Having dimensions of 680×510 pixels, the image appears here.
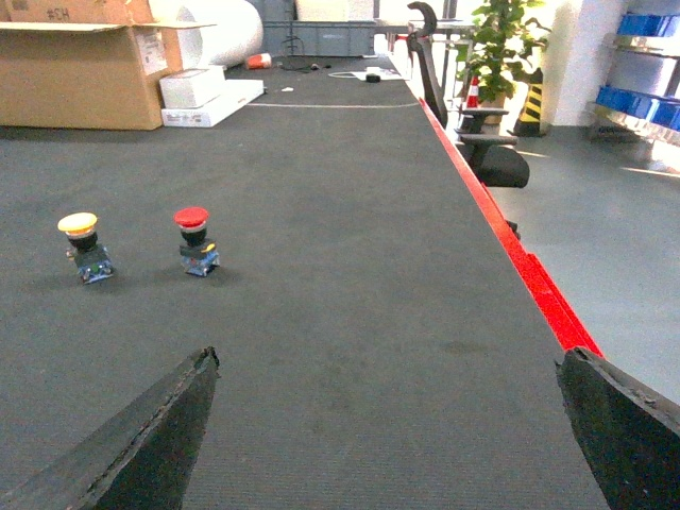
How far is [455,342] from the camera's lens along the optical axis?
0.43 meters

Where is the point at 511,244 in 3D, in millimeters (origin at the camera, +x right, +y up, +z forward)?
(240, 29, 617)

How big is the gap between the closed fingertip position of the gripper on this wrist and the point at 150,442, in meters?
0.05

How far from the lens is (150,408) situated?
77mm

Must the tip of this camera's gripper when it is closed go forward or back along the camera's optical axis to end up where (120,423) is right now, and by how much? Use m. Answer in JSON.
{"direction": "back", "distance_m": 0.028}

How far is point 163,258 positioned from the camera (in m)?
0.56

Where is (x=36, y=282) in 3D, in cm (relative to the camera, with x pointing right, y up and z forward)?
(-37.5, -2.1, 51.6)

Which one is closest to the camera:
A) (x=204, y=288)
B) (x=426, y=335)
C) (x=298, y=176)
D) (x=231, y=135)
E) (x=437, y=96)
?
(x=426, y=335)

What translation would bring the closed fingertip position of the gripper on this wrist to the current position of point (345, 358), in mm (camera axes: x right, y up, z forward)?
(-9, -67, 307)

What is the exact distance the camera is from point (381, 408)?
1.178 ft

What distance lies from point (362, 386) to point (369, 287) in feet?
0.52

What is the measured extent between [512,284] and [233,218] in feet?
1.41

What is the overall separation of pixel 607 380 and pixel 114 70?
126.8cm

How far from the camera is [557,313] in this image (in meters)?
0.48

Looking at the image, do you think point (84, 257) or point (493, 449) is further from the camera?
point (84, 257)

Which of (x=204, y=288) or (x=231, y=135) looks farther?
(x=231, y=135)

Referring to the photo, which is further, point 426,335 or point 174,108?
point 174,108

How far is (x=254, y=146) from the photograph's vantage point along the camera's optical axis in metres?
1.03

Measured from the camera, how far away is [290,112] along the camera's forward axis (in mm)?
1347

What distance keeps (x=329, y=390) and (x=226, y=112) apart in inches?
44.20

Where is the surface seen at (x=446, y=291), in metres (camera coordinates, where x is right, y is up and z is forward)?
(0.121, -0.032, 0.512)

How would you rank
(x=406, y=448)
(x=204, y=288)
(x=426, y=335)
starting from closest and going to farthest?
1. (x=406, y=448)
2. (x=426, y=335)
3. (x=204, y=288)

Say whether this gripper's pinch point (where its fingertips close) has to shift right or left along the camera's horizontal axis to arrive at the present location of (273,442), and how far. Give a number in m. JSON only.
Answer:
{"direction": "left", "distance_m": 0.065}

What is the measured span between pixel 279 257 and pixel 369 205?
230mm

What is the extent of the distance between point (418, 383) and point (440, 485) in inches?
3.75

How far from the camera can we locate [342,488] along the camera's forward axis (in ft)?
0.99

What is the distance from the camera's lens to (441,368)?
1.315ft
